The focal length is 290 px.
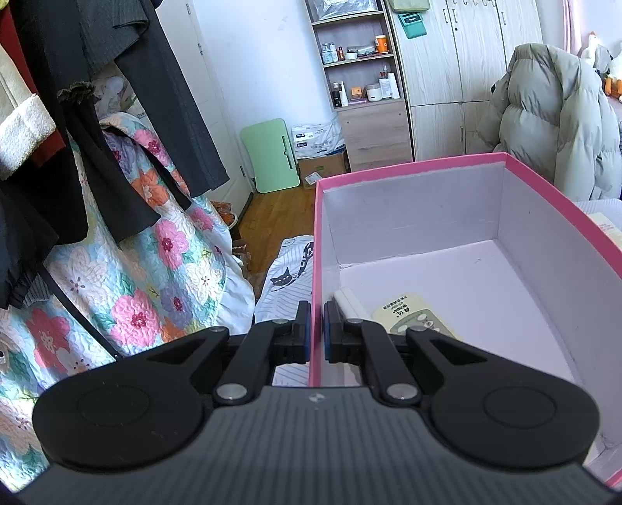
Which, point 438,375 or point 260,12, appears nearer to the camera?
point 438,375

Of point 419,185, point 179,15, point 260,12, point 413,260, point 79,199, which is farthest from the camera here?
point 260,12

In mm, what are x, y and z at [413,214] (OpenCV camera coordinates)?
(102, -26, 287)

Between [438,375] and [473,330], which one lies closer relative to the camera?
[438,375]

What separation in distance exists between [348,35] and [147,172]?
1637 mm

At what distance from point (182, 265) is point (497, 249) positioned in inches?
36.58

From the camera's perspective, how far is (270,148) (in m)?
2.254

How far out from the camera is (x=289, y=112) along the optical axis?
6.820 ft

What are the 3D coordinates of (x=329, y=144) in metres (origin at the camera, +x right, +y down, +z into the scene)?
(0.107, -0.683, 2.020)

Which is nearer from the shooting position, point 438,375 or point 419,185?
point 438,375

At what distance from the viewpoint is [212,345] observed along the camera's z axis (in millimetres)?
77

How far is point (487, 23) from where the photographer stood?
1211 mm

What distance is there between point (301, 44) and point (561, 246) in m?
2.117

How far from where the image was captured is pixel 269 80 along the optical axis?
1929mm

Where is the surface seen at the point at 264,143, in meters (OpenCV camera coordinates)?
(-0.407, -0.774, 2.236)

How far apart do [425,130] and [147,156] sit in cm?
163.8

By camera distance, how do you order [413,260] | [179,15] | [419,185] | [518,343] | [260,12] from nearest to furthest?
[518,343], [419,185], [413,260], [179,15], [260,12]

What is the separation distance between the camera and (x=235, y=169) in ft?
7.120

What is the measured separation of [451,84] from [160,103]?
5.467ft

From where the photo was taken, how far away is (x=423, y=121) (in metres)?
1.699

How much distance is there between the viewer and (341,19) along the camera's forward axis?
4.641 feet

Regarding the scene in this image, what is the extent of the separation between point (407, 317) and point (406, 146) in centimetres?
183.7

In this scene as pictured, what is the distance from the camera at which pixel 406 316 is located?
0.230 meters
